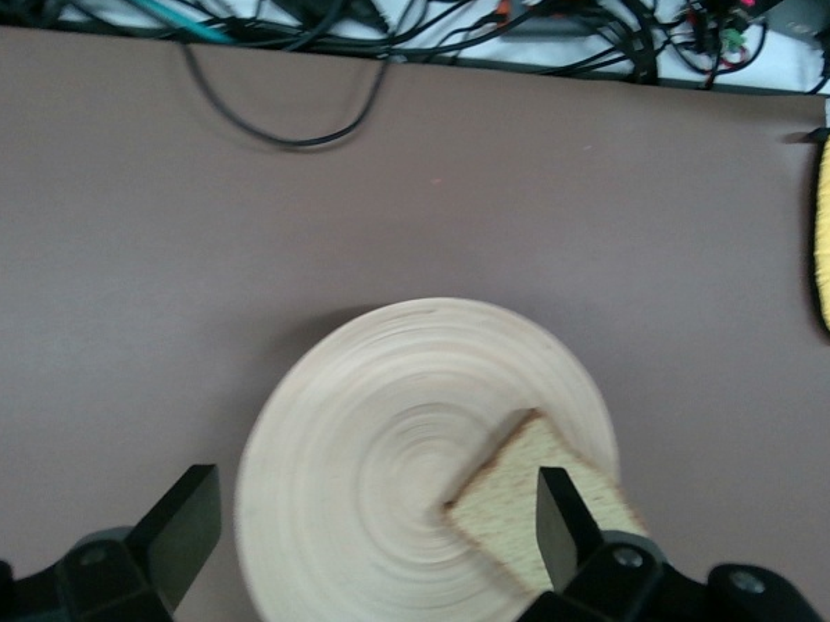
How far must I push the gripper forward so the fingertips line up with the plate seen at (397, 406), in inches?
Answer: 10 inches from the fingertips.
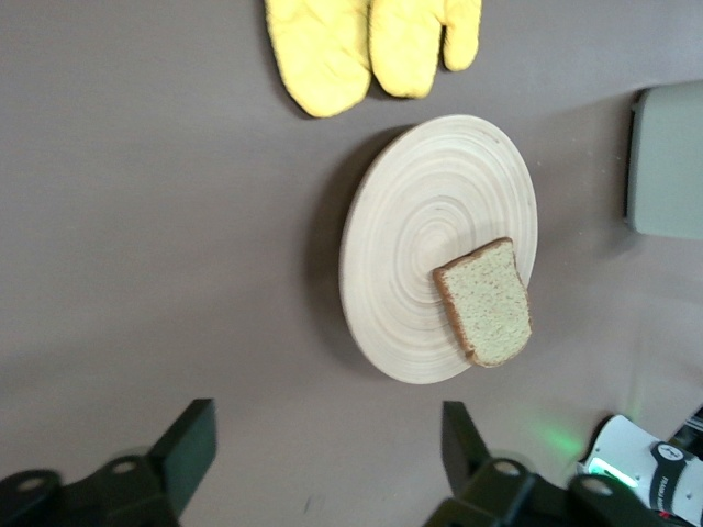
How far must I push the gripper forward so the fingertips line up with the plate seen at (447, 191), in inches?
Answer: 13 inches from the fingertips.
